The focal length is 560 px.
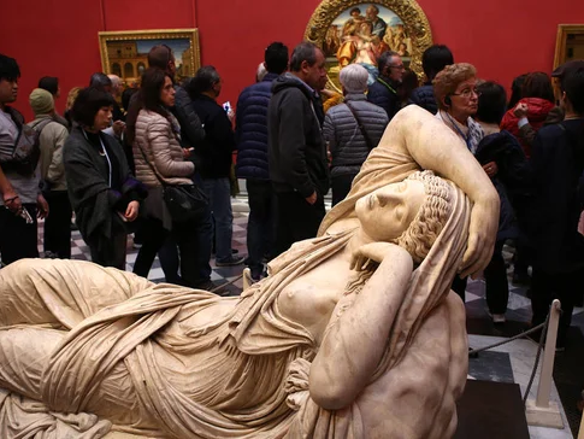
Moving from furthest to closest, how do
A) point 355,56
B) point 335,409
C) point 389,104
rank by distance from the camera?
point 355,56
point 389,104
point 335,409

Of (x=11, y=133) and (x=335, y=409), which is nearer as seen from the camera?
(x=335, y=409)

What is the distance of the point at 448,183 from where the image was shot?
5.85 feet

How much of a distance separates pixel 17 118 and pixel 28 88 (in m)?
5.72

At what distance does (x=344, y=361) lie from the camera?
1.50 metres

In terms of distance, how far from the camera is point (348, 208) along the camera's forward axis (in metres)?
2.18

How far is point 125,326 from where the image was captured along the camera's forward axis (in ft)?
7.13

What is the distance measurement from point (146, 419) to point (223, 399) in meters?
0.28

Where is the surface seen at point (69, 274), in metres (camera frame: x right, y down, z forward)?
(-0.88, 0.22, 2.25)

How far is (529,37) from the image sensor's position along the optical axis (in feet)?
22.8

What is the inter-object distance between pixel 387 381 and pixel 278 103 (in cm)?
263

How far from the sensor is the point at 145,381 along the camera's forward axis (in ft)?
6.62

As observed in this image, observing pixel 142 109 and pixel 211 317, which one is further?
pixel 142 109

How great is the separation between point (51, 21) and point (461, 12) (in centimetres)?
601

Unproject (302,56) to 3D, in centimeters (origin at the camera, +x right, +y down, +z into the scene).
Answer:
(8, -112, 388)

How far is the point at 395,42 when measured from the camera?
7631 millimetres

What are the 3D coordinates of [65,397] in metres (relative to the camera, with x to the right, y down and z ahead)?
(-0.81, 0.63, 2.02)

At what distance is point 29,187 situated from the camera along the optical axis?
393 cm

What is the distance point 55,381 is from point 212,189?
3.53 metres

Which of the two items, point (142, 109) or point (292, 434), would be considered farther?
point (142, 109)

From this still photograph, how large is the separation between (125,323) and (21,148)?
7.26 feet

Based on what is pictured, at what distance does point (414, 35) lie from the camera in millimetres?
7436

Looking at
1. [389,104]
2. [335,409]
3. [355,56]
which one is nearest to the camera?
[335,409]
